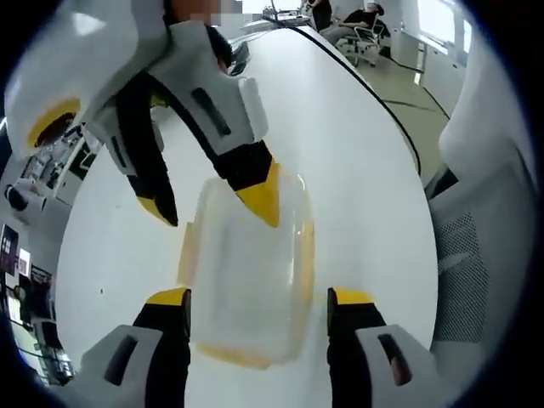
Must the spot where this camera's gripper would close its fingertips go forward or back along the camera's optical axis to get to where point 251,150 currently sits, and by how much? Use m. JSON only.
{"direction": "back", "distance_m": 0.044}

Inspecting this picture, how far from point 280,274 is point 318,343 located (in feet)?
0.32

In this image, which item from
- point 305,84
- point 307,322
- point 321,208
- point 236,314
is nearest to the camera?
point 307,322

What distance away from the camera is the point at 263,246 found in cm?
21.8

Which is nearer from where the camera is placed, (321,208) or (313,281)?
(313,281)

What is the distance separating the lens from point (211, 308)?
0.20m

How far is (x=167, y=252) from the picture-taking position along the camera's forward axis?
0.25 metres

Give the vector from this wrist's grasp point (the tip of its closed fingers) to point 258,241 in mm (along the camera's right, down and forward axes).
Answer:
(-8, -6, 97)

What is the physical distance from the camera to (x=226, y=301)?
0.643ft

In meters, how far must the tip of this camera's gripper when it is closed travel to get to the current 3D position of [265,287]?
0.08

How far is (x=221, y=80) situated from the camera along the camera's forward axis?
2.28 inches

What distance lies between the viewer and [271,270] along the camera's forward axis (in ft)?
0.66

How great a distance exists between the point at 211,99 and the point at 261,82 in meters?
0.47

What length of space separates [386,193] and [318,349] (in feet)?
0.70

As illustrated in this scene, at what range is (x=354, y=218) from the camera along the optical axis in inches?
8.08

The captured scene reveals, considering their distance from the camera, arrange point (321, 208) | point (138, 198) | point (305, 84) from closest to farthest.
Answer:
point (138, 198)
point (321, 208)
point (305, 84)

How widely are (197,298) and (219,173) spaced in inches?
7.56

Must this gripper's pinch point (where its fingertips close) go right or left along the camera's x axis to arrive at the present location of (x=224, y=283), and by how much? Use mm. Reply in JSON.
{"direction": "left", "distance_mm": 50}

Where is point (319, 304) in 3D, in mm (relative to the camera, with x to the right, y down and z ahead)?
(57, 109, 172)

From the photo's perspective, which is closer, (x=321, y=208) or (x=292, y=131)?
(x=321, y=208)

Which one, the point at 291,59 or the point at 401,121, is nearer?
the point at 291,59

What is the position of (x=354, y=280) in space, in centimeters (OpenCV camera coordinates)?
(9.8, 8.3, 17.3)

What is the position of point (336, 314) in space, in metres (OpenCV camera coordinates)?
(0.035, 0.055, 0.074)

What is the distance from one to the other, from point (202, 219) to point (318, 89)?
37.3 cm

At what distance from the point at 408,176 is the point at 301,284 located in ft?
0.72

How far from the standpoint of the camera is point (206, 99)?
0.06 meters

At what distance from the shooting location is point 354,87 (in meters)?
0.33
